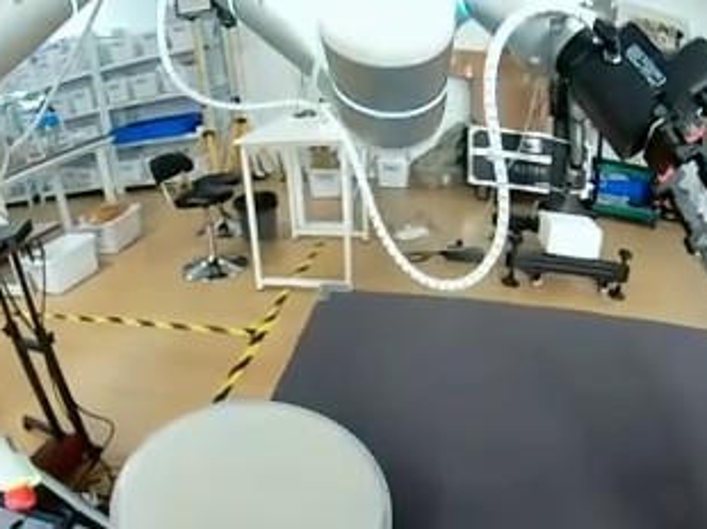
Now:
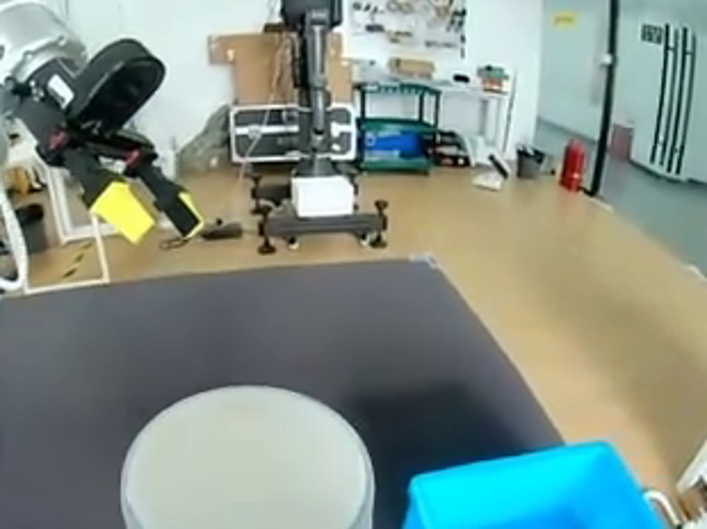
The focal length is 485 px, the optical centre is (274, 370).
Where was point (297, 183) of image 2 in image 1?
[547, 217]
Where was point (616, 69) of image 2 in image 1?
out of view
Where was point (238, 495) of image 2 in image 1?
moved
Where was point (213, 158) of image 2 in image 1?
[445, 175]
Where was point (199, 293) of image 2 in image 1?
[606, 341]
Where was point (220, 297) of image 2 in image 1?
[630, 352]
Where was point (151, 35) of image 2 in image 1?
hidden
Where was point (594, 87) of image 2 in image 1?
out of view
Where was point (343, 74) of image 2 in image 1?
hidden
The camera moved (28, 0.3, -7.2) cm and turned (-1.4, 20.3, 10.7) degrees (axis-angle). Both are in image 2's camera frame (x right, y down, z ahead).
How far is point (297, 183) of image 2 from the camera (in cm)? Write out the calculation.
In image 1: (547, 217)
Lens distortion: too large to triangulate
Depth by eye ≈ 233.1 cm
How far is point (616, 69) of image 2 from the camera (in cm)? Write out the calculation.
In image 1: out of view, so can't triangulate
Depth by eye ≈ 257.2 cm
